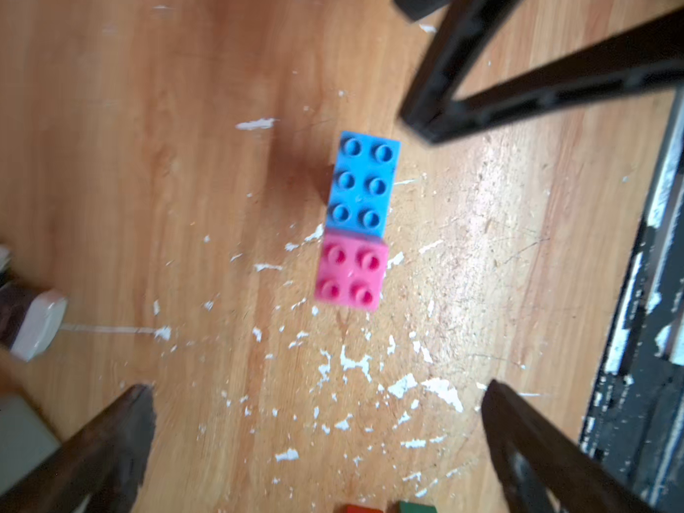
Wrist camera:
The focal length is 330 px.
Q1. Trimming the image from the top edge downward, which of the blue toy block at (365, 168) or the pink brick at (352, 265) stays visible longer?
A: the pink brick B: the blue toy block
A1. A

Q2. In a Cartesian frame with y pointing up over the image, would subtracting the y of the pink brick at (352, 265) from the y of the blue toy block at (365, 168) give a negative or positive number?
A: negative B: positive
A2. B

